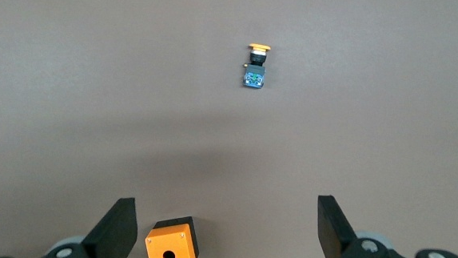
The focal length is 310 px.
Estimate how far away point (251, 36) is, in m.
0.575
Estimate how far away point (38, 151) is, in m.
0.596
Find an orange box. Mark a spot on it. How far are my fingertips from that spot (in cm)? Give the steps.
Where the fingertips would meet: at (226, 202), depth ≈ 16.4 cm
Orange box: at (172, 248), depth ≈ 53.3 cm
Ahead = object depth - fingertip depth = 53.3 - 16.4 = 36.9 cm
Right of the fingertips ≈ -12.0 cm
Down from the fingertips ≈ 21.6 cm
Total distance = √(ahead² + right² + down²) = √(36.9² + (-12.0)² + 21.6²) = 44.4 cm
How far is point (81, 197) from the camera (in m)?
0.598
